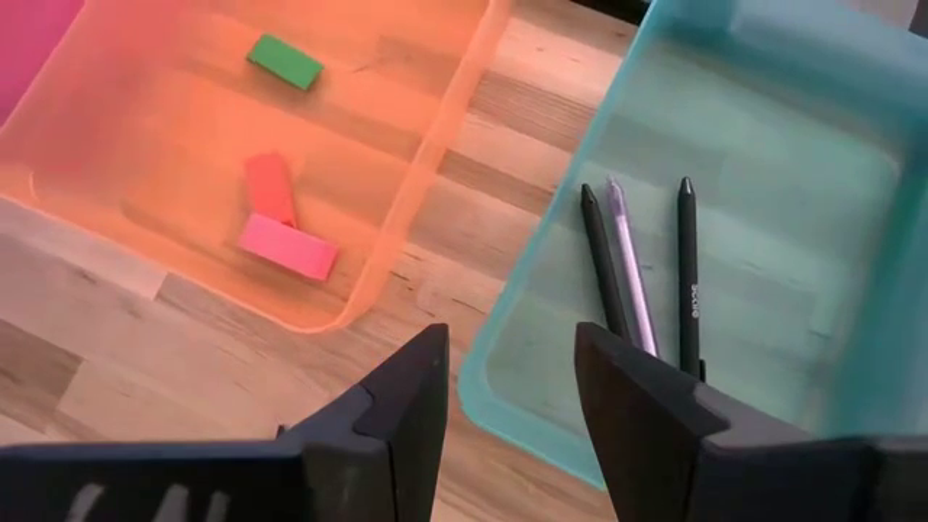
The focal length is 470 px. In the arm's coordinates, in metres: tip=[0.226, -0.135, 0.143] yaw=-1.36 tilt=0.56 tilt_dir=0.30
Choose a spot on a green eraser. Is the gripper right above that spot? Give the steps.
Green eraser: pixel (286, 63)
Where the gripper would land: (506, 351)
Gap right in the picture ~ -0.135 m
Gap up in the picture ~ 0.174 m
Picture right, in the arm's axes = (cos(yaw), sin(yaw)) = (cos(-1.36), sin(-1.36)) = (0.209, -0.978)
Picture up, in the arm's axes = (-sin(yaw), cos(yaw)) = (0.978, 0.209)
Move = gap right * picture right + gap up * picture up = -0.135 * (0.209, -0.978) + 0.174 * (0.978, 0.209) = (0.142, 0.168) m
Goal = tip + move = (0.226, -0.135) + (0.142, 0.168) = (0.368, 0.033) m
Distance to move = sqrt(0.142**2 + 0.168**2) = 0.220 m
Lined up (within 0.02 m)? 0.220 >= 0.02, so no
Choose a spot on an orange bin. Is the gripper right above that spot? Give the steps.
Orange bin: pixel (118, 132)
Where the gripper would land: (506, 351)
Gap right in the picture ~ -0.240 m
Gap up in the picture ~ 0.132 m
Picture right, in the arm's axes = (cos(yaw), sin(yaw)) = (cos(-1.36), sin(-1.36)) = (0.209, -0.978)
Picture up, in the arm's axes = (-sin(yaw), cos(yaw)) = (0.978, 0.209)
Move = gap right * picture right + gap up * picture up = -0.240 * (0.209, -0.978) + 0.132 * (0.978, 0.209) = (0.079, 0.262) m
Goal = tip + move = (0.226, -0.135) + (0.079, 0.262) = (0.305, 0.127) m
Distance to move = sqrt(0.079**2 + 0.262**2) = 0.274 m
Lined up (within 0.02 m)? 0.274 >= 0.02, so no
